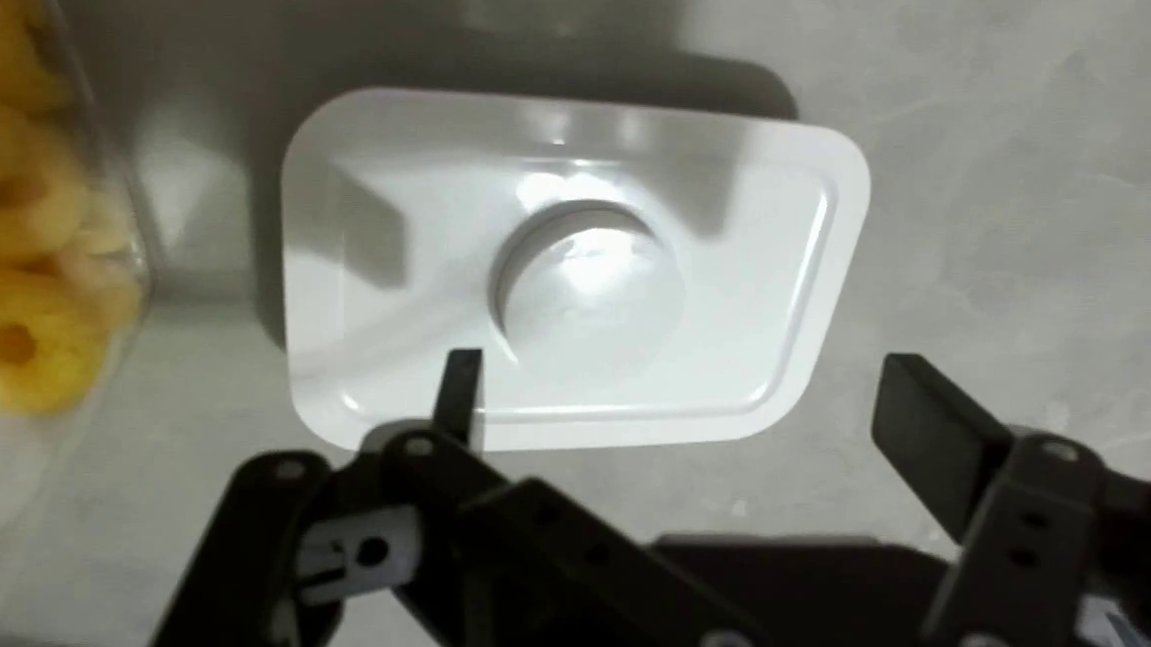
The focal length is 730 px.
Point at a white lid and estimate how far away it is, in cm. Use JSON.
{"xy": [609, 242], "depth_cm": 20.6}
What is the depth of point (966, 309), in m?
0.28
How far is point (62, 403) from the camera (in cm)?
16.3
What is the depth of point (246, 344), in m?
0.22
